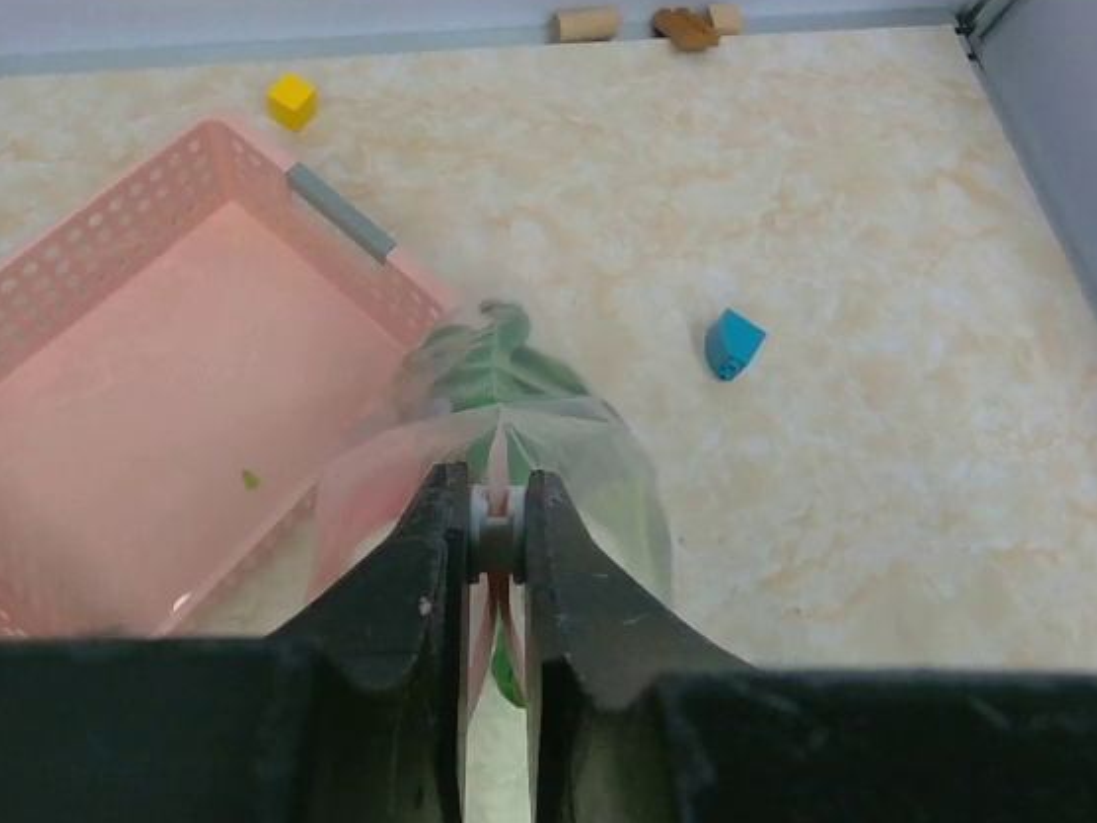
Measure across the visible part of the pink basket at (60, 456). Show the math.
Physical size ~ 21.7 cm
Opposite edges: (15, 255), (256, 560)
Size in the image = sqrt((256 - 15)**2 + (560 - 255)**2) = 389 px
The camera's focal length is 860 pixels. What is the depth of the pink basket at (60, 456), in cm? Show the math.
Distance = focal length * physical size / size in the image = 860 * 21.7 / 389 = 48.0 cm
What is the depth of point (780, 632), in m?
0.53
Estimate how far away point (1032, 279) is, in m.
0.66
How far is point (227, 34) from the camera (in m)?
0.64
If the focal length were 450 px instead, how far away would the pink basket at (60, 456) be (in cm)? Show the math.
Distance = focal length * physical size / size in the image = 450 * 21.7 / 389 = 25.1 cm
